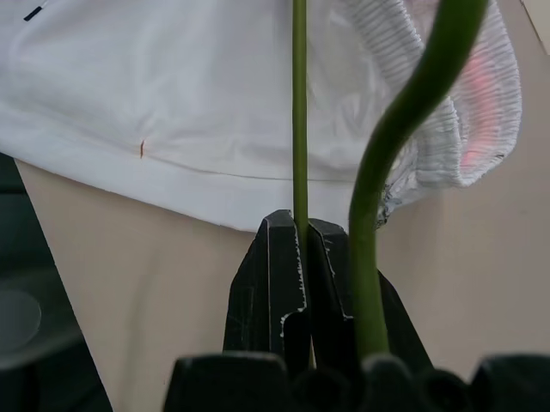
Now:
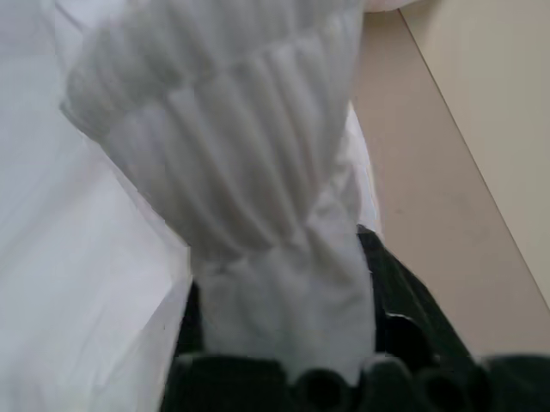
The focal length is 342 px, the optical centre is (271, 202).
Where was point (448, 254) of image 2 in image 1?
out of view
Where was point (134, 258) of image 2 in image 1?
hidden
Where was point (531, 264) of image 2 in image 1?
out of view
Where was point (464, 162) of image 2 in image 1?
out of view
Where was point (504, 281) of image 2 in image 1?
out of view
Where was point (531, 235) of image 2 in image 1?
out of view
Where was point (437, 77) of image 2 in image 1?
out of view
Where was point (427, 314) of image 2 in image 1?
on the gripper
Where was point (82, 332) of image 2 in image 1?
hidden
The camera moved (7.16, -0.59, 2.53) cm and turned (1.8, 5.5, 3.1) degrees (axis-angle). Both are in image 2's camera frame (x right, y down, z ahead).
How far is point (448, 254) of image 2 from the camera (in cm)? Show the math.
Match in image 1: out of view, so can't triangulate
Depth ≈ 24.6 cm
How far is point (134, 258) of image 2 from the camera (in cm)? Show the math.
Match in image 1: hidden, so can't triangulate
Depth ≈ 18.7 cm
